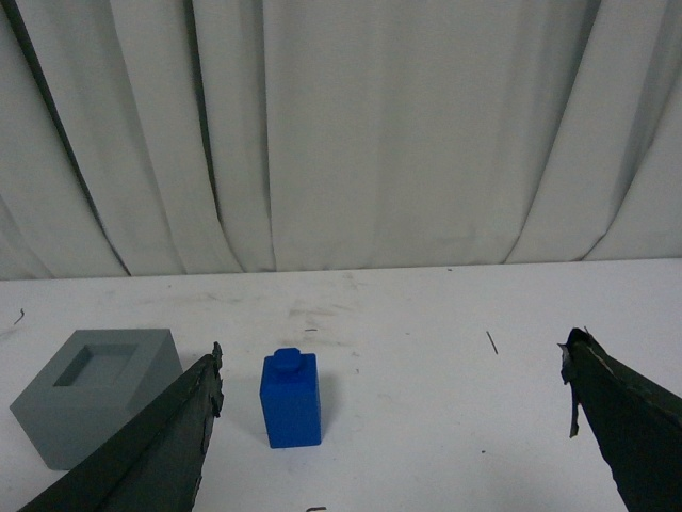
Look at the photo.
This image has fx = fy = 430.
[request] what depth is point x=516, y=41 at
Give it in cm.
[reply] Around 44.2 cm.
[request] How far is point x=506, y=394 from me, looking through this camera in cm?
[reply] Around 42.3 cm.
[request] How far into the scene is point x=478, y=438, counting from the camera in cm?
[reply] Around 37.8 cm.
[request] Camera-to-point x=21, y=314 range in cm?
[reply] Around 54.9 cm.
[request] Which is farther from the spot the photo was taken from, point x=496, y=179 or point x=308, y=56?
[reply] Point x=496, y=179.
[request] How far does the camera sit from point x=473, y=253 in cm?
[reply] Around 61.8 cm.
